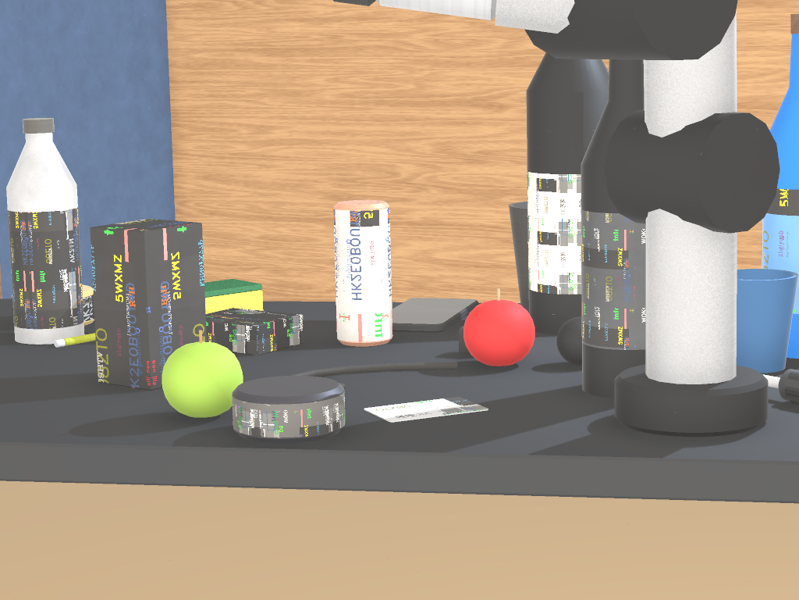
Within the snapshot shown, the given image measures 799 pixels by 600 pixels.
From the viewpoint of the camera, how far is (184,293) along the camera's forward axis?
1.578 meters

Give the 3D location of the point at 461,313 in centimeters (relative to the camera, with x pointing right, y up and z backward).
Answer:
(6.3, -1.4, -186.7)

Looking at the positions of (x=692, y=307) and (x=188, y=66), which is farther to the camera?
(x=188, y=66)

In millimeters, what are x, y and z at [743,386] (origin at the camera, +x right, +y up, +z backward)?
(254, -63, -1353)

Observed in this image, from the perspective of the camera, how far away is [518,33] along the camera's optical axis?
478.3 cm

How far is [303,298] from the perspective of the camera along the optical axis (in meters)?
5.245

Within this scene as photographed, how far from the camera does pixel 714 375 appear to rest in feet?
4.475

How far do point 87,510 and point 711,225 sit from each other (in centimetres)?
242.6

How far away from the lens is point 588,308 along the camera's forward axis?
1.491 meters

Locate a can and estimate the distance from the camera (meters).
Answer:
(289, 408), 1.351 meters

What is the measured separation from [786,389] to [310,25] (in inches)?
149.16

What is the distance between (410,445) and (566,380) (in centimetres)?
25.8

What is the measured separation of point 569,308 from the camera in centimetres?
176.2

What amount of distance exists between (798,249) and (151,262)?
0.563 m

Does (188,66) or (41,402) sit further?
(188,66)

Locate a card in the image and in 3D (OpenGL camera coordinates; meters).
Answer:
(425, 409), at (0.021, -0.087, -1.455)

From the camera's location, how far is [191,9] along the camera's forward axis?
17.352 ft

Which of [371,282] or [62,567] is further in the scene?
[62,567]

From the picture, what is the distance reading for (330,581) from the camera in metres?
3.088
